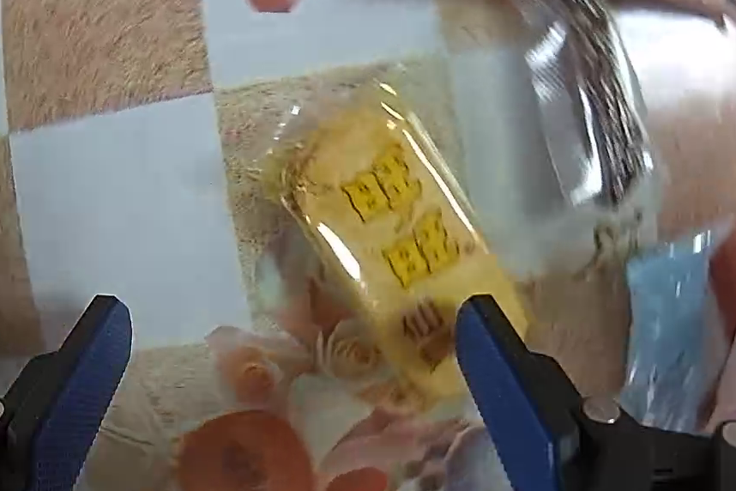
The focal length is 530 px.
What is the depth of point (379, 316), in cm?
11.3
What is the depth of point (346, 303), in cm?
12.6
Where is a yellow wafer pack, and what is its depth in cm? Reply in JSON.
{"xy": [391, 234], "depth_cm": 11.3}
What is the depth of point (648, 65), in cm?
12.6
